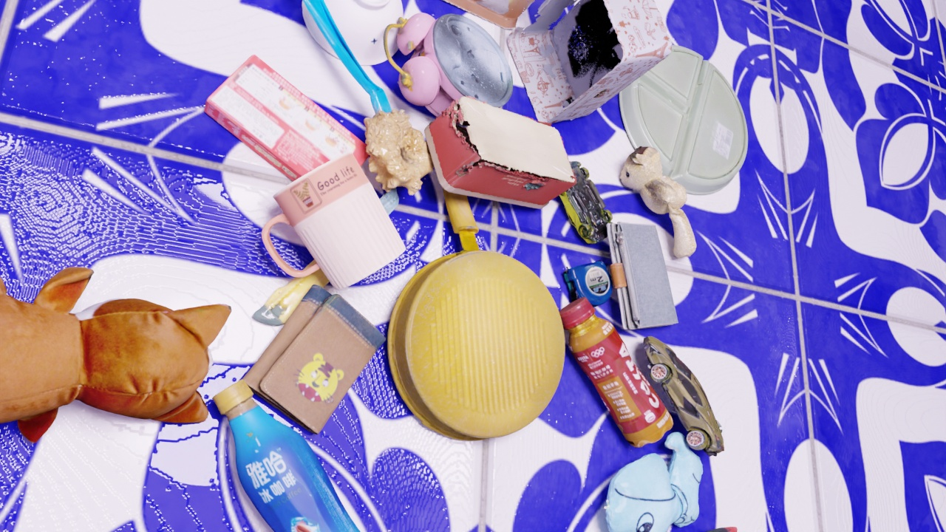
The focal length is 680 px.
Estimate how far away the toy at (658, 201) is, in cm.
87.7
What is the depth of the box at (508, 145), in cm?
73.8
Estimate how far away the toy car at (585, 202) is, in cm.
82.6
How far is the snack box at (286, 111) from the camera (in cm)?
68.7
